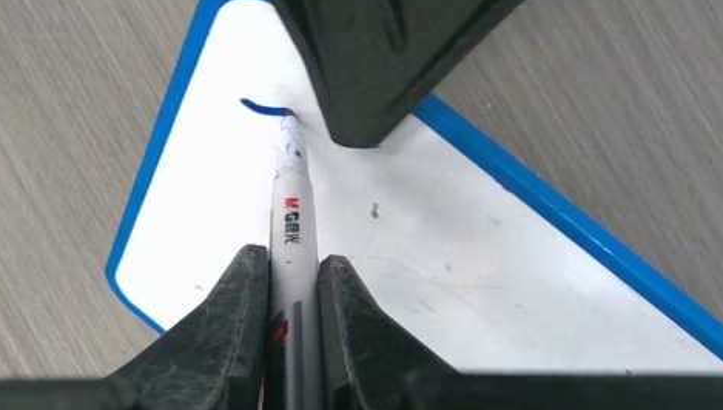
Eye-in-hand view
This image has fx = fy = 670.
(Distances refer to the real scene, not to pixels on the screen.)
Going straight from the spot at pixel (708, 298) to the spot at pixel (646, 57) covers 0.13m.
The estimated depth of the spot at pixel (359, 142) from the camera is 0.16m.
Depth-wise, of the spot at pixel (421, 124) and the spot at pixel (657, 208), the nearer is the spot at pixel (421, 124).
